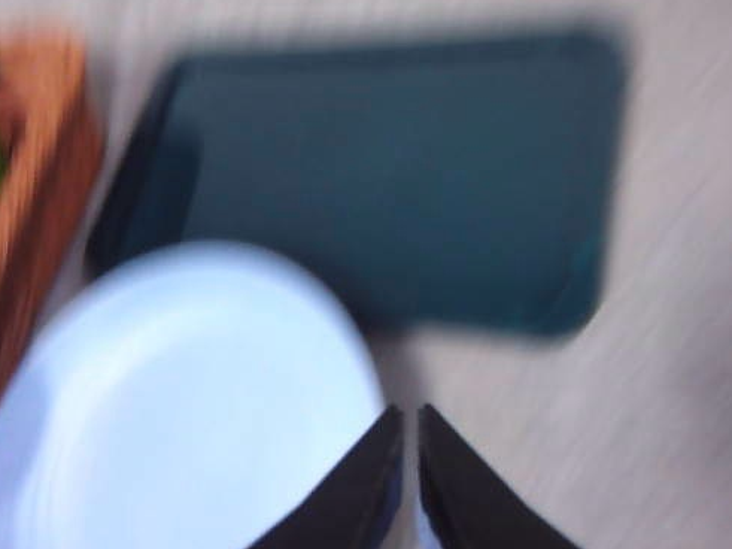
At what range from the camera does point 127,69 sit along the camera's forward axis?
0.423 m

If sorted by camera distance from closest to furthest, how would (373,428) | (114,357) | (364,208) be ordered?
(373,428) < (364,208) < (114,357)

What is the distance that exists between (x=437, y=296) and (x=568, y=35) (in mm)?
138

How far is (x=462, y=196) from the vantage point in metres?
0.295

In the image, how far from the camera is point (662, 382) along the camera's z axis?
239 mm

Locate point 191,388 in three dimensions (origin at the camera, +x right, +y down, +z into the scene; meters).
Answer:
(-0.079, 0.052, 0.316)

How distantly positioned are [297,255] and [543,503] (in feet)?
0.502

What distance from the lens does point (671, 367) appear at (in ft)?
0.786

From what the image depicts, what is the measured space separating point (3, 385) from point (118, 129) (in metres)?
0.154

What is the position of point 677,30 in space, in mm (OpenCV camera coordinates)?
(137, -107, 289)

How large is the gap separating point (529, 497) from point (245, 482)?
0.388 feet

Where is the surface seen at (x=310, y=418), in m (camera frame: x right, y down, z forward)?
(-0.023, 0.060, 0.286)

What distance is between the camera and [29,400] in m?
0.327

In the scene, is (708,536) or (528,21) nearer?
(708,536)

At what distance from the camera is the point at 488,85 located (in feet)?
1.019

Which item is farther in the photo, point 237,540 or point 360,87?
point 360,87

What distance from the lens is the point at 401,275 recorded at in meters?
0.293

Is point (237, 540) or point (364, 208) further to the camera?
point (364, 208)

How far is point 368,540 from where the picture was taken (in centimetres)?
8.0

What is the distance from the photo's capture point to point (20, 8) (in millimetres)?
501

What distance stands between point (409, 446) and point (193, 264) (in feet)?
0.749

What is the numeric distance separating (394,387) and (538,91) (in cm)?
14.6

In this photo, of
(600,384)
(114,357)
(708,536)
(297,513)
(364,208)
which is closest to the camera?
(297,513)
